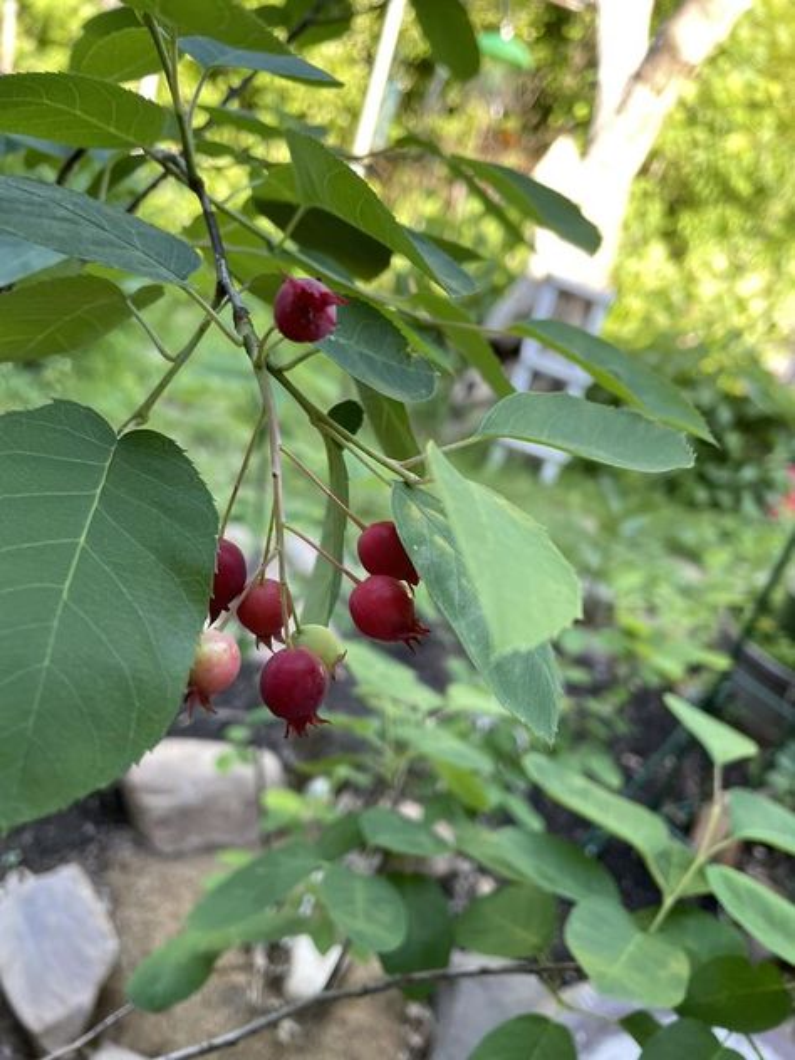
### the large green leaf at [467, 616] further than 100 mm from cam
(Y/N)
Y.

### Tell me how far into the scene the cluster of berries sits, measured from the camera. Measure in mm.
228 mm.

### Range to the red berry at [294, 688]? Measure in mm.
220 mm.

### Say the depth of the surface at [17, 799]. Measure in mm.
184 mm.

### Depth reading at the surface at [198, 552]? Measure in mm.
208 mm.

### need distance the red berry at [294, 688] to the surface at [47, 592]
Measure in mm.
42 mm.

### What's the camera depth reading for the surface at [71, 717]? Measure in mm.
189 mm.

